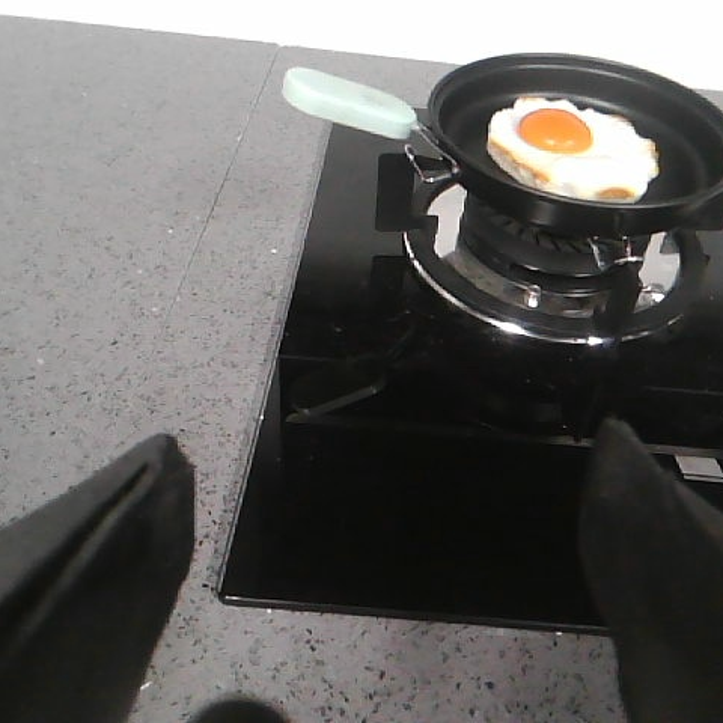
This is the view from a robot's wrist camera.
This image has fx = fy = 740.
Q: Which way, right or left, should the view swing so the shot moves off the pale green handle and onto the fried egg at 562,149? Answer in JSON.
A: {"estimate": "right"}
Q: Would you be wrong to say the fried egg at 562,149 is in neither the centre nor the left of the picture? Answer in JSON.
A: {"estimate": "no"}
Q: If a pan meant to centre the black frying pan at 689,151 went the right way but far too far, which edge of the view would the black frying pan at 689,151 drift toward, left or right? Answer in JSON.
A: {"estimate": "left"}
